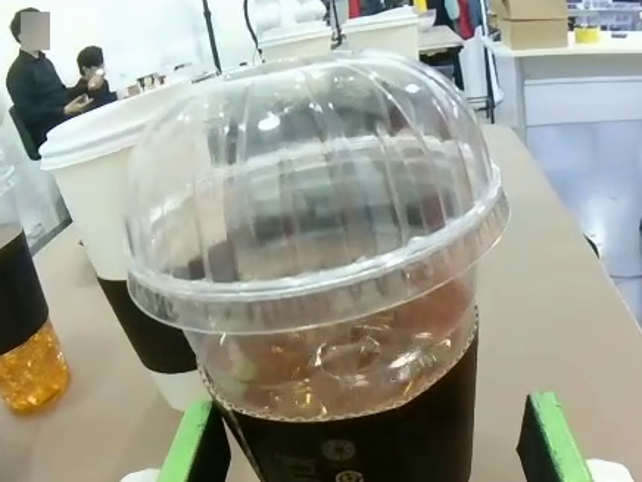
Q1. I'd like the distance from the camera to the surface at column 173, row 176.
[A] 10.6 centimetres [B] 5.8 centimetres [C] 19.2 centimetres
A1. [A] 10.6 centimetres

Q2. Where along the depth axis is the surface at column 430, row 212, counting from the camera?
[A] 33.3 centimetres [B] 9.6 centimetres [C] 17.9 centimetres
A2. [B] 9.6 centimetres

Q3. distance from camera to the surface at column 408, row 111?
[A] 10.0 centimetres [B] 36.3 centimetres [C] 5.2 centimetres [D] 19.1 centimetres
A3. [A] 10.0 centimetres

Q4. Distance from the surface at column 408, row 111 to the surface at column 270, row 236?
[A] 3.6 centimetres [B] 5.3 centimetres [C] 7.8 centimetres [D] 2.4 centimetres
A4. [A] 3.6 centimetres

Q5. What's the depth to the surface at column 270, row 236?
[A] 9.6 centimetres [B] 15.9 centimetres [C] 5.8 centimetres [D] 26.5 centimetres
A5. [A] 9.6 centimetres

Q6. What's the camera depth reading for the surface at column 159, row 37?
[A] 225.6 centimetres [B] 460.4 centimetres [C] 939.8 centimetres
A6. [A] 225.6 centimetres

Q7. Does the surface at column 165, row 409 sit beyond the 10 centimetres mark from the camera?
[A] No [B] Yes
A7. [B] Yes

